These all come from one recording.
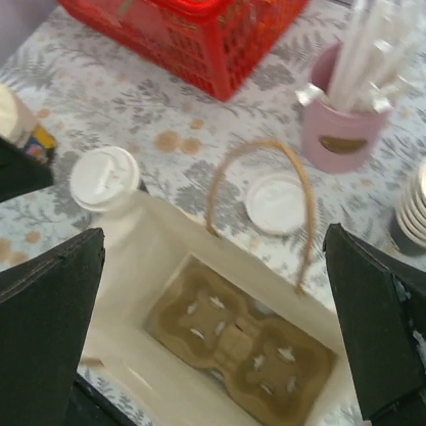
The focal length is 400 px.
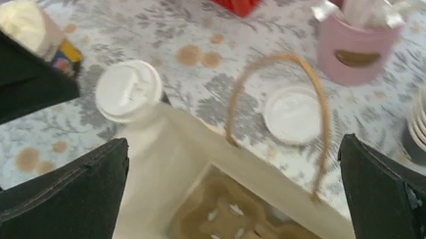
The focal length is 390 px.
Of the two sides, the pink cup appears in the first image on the right.
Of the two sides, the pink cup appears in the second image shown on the right.
